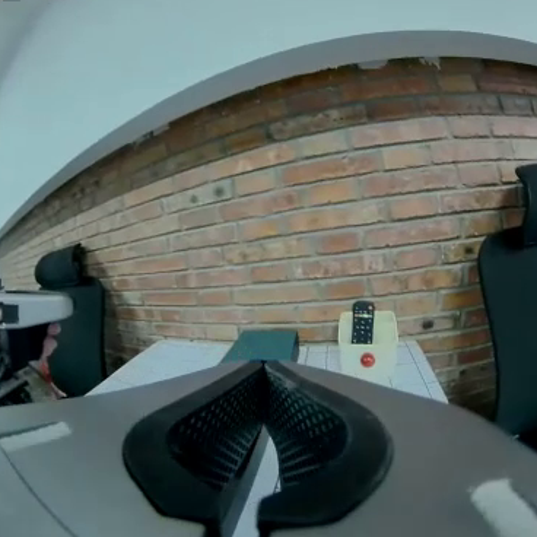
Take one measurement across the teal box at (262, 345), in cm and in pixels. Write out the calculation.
True size ≈ 15.9 cm
Opposite edges: (230, 346), (298, 344)
Apparent size = √((298 - 230)² + (346 - 344)²) = 68 px
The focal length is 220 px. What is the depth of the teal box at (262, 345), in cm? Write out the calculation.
Distance = focal length × true size / apparent size = 220 × 15.9 / 68 = 51.4 cm
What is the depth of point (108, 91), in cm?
45.8
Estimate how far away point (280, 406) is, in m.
0.081
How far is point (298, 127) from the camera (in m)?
0.476
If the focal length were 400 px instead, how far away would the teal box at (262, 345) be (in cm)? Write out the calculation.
Distance = focal length × true size / apparent size = 400 × 15.9 / 68 = 93.5 cm
